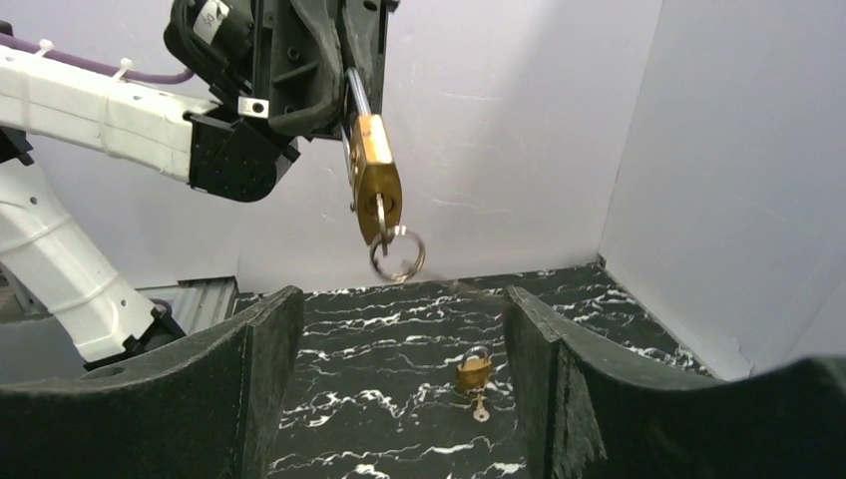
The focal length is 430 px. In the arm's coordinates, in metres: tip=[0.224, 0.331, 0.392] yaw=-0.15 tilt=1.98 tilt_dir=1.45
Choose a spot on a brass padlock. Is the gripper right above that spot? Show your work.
Brass padlock: at (378, 185)
Spot straight below the gripper: below the picture
Offset right in the picture ≈ -0.006 m
Offset up in the picture ≈ -0.015 m, ignoring height (the point only appears above the landing spot because of the viewpoint)
Picture right, in the arm's axes = (cos(yaw), sin(yaw)) = (cos(-0.15), sin(-0.15)) = (0.989, -0.149)
Picture up, in the arm's axes = (-sin(yaw), cos(yaw)) = (0.149, 0.989)
Move = offset right × picture right + offset up × picture up = -0.006 × (0.989, -0.149) + (-0.015) × (0.149, 0.989) = (-0.008, -0.014) m
Target = tip + move = (0.224, 0.331) + (-0.008, -0.014) = (0.216, 0.317) m
Distance to move = √((-0.008)² + (-0.014)²) = 0.016 m
Lined up (within 0.02 m)? 0.016 < 0.02, so yes
